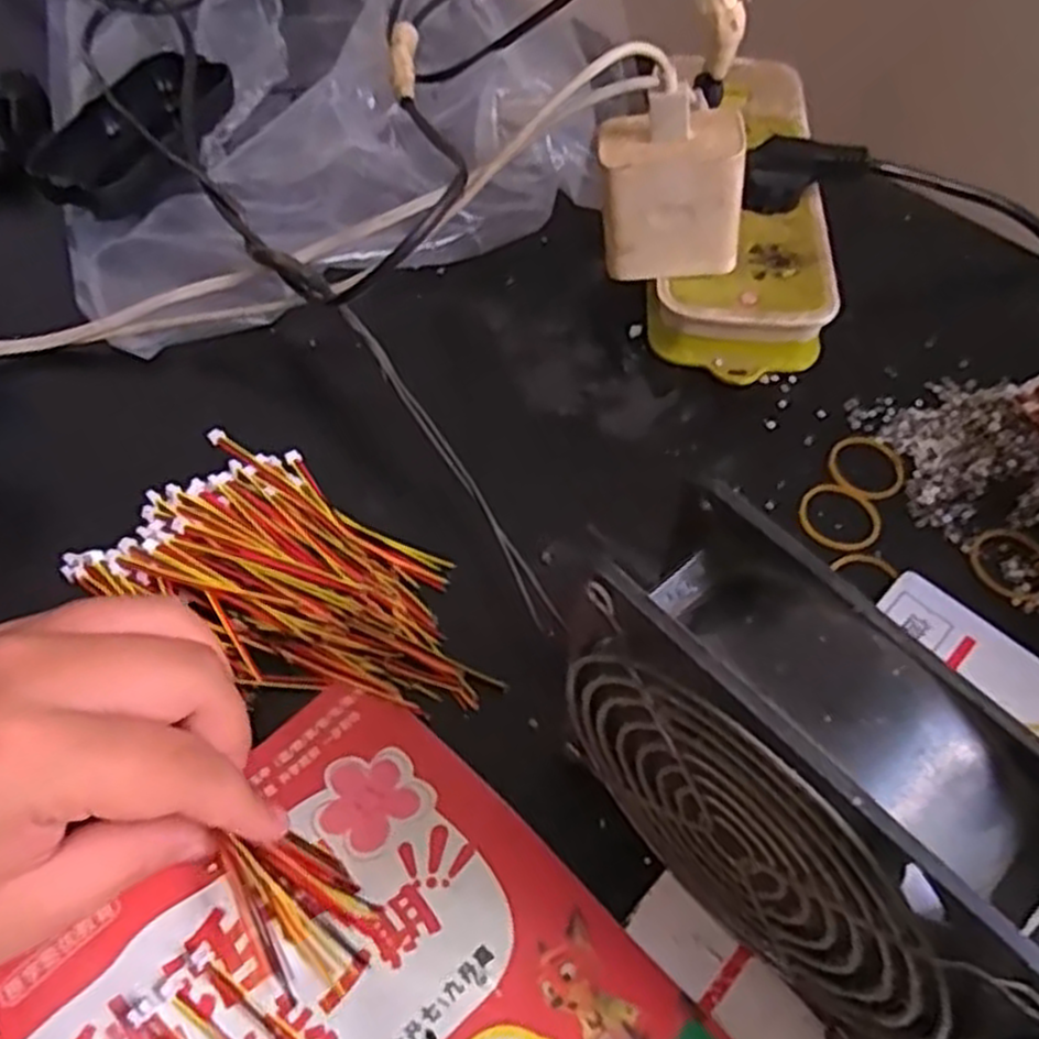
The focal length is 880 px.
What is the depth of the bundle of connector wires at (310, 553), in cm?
30.8
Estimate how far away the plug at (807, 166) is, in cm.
38.9
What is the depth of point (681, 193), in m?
0.331
